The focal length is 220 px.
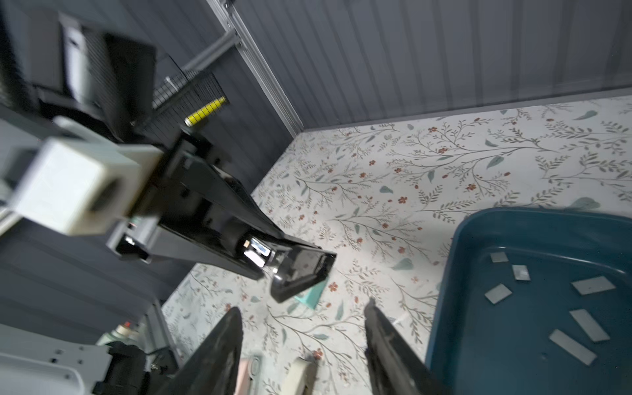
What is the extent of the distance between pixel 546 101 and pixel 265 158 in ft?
2.450

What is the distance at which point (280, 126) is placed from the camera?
2.923 feet

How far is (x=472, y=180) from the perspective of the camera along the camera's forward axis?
376 millimetres

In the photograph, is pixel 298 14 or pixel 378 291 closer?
pixel 378 291

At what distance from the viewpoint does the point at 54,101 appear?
0.166 m

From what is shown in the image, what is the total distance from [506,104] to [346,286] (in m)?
0.472

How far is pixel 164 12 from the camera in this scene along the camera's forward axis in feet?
1.972

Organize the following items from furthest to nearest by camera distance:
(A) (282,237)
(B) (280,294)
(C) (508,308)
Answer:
(C) (508,308)
(A) (282,237)
(B) (280,294)

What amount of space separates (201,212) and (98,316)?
2.183 feet

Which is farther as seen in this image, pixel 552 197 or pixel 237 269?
pixel 552 197

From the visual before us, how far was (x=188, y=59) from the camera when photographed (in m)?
0.648

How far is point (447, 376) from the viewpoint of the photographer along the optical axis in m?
0.236

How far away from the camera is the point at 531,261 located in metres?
0.266

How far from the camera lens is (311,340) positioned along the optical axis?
34.9 centimetres

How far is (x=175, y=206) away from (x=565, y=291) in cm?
39.1

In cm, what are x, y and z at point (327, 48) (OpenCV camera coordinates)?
(6.4, -37.0, 60.9)

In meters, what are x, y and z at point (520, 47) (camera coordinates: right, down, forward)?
(0.385, -0.241, 0.393)
